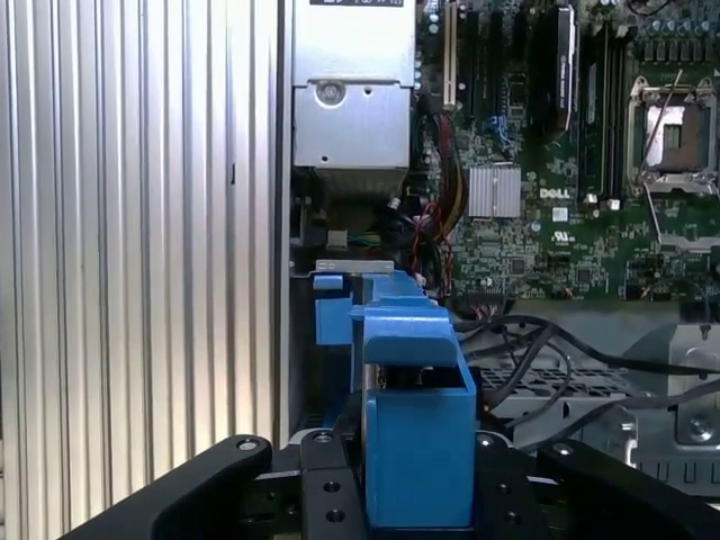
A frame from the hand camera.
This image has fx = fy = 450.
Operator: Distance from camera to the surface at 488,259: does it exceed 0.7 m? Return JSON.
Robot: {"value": false}
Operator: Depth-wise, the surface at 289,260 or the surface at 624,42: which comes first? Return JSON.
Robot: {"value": "surface at 289,260"}
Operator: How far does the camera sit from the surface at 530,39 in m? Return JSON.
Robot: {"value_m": 0.375}
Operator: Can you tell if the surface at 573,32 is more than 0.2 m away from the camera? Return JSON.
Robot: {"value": true}
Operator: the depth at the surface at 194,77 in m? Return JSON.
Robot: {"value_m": 0.400}
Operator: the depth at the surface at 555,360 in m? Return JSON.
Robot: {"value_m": 0.401}
